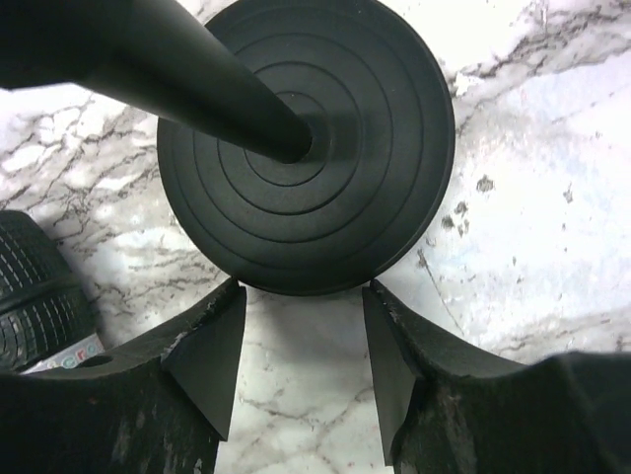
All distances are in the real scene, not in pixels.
distance the spot at pixel (325, 223) to the spot at pixel (452, 90) - 0.068 meters
depth at the spot at pixel (329, 416) - 0.161 meters
dist the spot at pixel (329, 416) to the spot at pixel (578, 169) - 0.134 meters
the spot at pixel (188, 78) distance from lens - 0.058 meters
distance between the spot at pixel (188, 78) and the spot at pixel (351, 287) - 0.097 meters
depth reading for the spot at pixel (452, 90) - 0.141 meters
